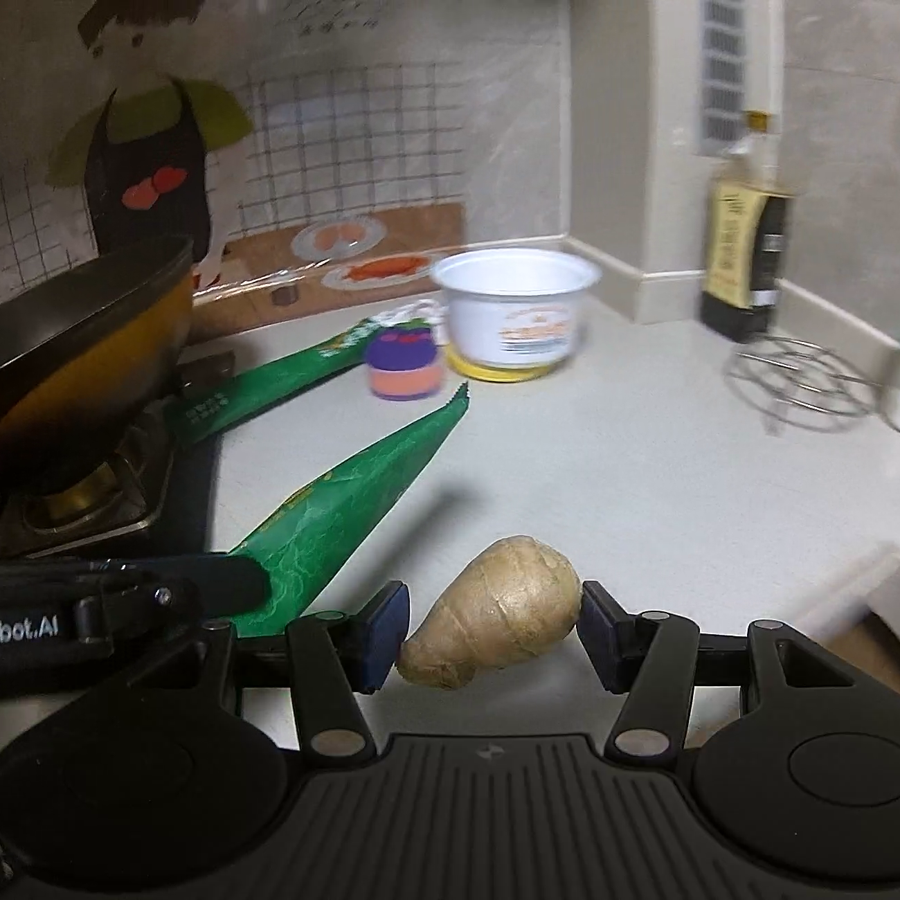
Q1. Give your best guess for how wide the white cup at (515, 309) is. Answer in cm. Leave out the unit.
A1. 12.0

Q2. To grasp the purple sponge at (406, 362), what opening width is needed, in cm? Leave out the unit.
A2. 6.6

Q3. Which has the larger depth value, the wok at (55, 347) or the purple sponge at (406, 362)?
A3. purple sponge

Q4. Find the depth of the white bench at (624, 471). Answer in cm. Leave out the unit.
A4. 36.5

